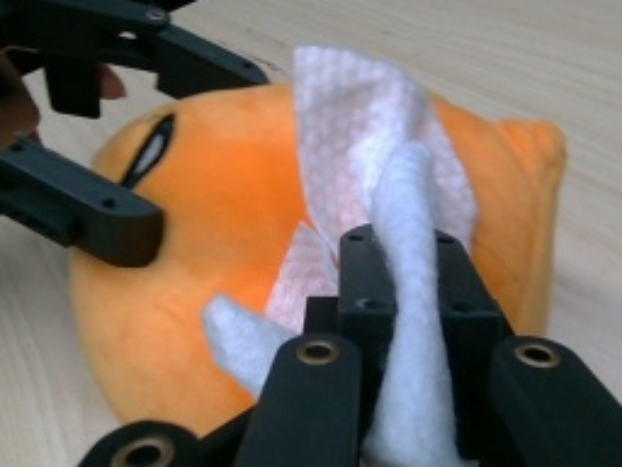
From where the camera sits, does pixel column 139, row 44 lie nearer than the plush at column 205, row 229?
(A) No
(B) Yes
A
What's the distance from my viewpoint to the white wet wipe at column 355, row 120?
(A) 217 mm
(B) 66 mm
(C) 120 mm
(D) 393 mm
C
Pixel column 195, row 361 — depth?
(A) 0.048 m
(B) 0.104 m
B
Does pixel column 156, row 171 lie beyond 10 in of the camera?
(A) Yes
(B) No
B
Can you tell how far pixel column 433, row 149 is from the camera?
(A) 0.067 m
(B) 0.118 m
B
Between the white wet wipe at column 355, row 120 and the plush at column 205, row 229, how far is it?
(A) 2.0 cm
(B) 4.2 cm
B
